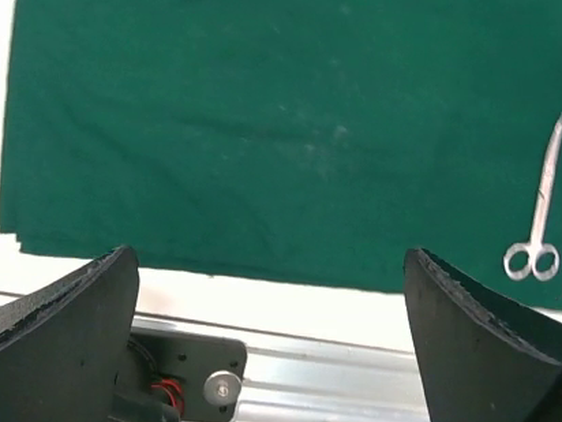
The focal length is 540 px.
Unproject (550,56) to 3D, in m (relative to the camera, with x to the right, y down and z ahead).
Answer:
(0.208, -0.119, 0.404)

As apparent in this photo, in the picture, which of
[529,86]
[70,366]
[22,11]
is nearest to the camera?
[70,366]

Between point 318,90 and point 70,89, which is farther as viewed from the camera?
point 318,90

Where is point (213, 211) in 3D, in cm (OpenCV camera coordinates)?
(-4.9, 0.0, 39.1)

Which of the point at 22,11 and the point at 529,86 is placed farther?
the point at 529,86

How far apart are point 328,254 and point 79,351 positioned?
0.32 metres

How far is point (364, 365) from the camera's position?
0.45 metres

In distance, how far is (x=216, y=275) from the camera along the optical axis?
40.4 cm

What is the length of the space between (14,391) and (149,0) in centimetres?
31.7

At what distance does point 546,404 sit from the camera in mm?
67

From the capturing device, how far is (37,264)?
0.38 m

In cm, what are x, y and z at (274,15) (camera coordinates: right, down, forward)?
(-0.4, -13.4, 36.5)

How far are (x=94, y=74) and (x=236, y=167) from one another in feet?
0.37

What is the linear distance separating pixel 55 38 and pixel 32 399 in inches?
12.26

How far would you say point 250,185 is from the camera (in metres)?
0.39

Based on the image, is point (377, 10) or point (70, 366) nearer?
point (70, 366)

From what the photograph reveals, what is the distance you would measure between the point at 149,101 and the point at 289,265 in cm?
15.8

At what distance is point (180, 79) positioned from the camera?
0.36 m

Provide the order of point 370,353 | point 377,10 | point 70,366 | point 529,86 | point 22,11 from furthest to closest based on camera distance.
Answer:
point 370,353 > point 529,86 > point 377,10 > point 22,11 > point 70,366

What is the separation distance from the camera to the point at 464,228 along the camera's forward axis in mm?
427

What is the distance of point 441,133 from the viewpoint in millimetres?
405

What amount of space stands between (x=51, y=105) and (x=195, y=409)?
0.827ft

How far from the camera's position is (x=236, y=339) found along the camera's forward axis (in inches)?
16.71
